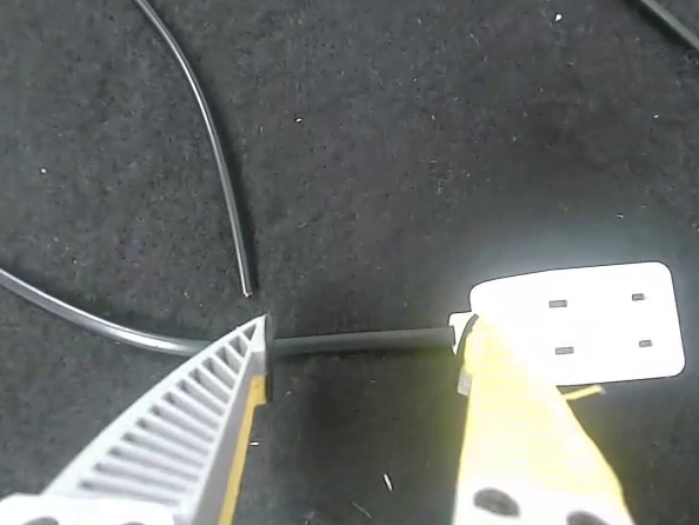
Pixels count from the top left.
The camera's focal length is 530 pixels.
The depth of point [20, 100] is 0.148 m.
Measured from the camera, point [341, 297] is 0.150 m away.
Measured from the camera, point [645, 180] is 0.168 m away.
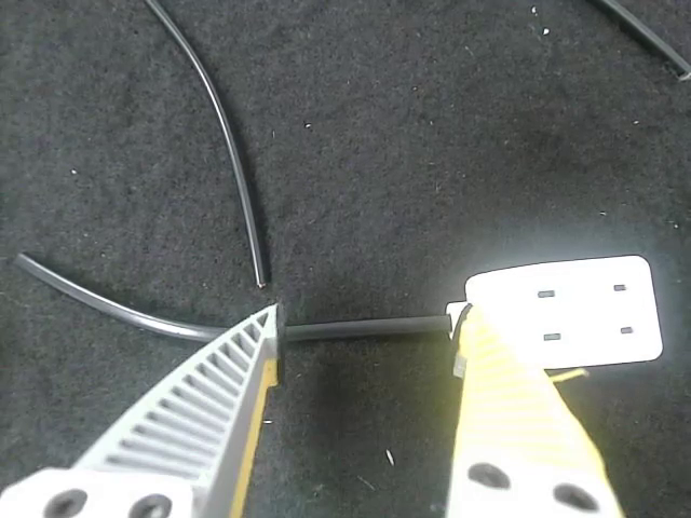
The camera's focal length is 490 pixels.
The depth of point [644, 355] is 0.134 m.
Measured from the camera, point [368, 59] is 0.164 m away.
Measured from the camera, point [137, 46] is 0.158 m away.
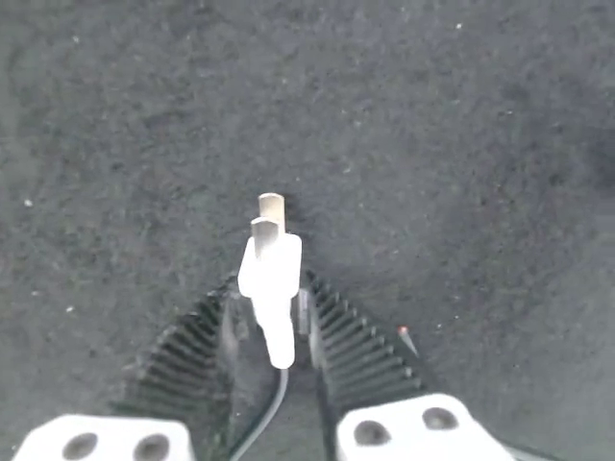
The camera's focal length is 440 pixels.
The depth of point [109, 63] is 0.102 m.
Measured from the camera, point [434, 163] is 0.121 m away.
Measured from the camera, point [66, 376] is 0.130 m away.
